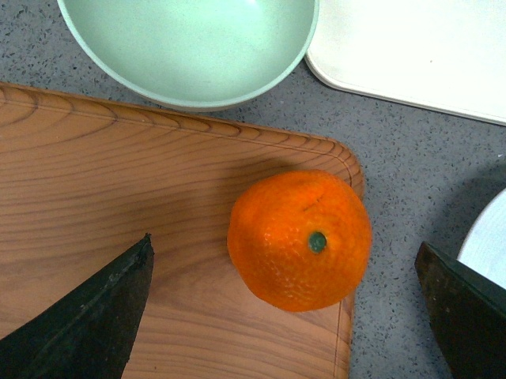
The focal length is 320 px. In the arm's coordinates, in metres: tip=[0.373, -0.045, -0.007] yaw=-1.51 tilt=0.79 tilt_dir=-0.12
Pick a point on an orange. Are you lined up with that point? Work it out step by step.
Orange: pixel (300, 239)
Going straight down, the gripper lands at: (260, 256)
Gap right in the picture: about 0.017 m
Gap up in the picture: about 0.008 m
Picture right, in the arm's axes = (cos(yaw), sin(yaw)) = (cos(-1.51), sin(-1.51)) = (0.061, -0.998)
Picture up, in the arm's axes = (-sin(yaw), cos(yaw)) = (0.998, 0.061)
Move = gap right * picture right + gap up * picture up = 0.017 * (0.061, -0.998) + 0.008 * (0.998, 0.061) = (0.009, -0.016) m
New position = tip + move = (0.373, -0.045) + (0.009, -0.016) = (0.382, -0.061) m
Distance to move = sqrt(0.009^2 + (-0.016)^2) = 0.018 m
Lined up (within 0.02 m)? 0.018 < 0.02, so yes
